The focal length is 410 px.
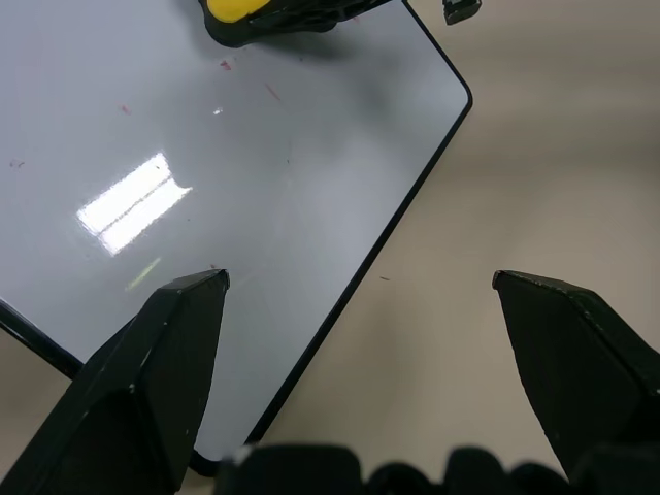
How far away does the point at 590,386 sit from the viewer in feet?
0.225

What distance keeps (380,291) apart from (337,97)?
0.309 feet

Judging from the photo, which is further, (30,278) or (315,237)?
(315,237)

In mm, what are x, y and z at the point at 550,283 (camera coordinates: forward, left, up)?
(85, -46, -7)

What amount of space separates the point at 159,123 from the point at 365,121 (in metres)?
0.099

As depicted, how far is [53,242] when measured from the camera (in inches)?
4.53

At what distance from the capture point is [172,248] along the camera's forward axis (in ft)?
0.446

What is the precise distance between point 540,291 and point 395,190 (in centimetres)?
12.7

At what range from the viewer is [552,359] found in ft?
0.259

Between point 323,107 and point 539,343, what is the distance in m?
0.143

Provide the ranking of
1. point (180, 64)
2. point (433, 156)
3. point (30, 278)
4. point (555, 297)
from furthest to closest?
point (433, 156), point (180, 64), point (30, 278), point (555, 297)

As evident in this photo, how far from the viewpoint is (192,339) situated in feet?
0.253

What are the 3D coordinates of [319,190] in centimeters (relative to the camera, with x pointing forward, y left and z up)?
(17.7, 0.5, 2.6)

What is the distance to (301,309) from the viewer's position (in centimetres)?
15.8

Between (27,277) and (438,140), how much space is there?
20.5 cm

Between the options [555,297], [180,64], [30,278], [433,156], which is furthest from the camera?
[433,156]

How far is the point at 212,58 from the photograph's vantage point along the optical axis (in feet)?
0.533

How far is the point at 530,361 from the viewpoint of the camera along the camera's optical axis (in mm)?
87

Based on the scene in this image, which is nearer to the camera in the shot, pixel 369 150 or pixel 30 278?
pixel 30 278

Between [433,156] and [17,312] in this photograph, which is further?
[433,156]

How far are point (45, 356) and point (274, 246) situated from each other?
8.0cm

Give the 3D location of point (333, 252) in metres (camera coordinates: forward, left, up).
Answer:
(0.174, -0.002, -0.001)

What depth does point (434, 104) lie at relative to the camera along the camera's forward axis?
237 millimetres
